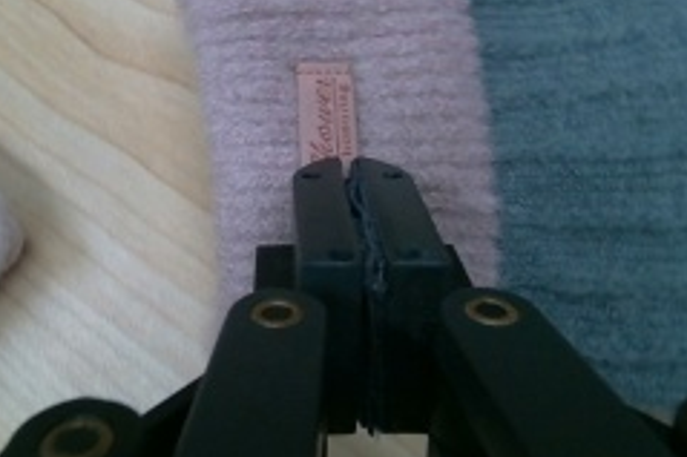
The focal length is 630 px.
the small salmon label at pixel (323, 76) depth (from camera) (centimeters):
10.6
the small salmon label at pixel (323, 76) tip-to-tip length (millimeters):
16
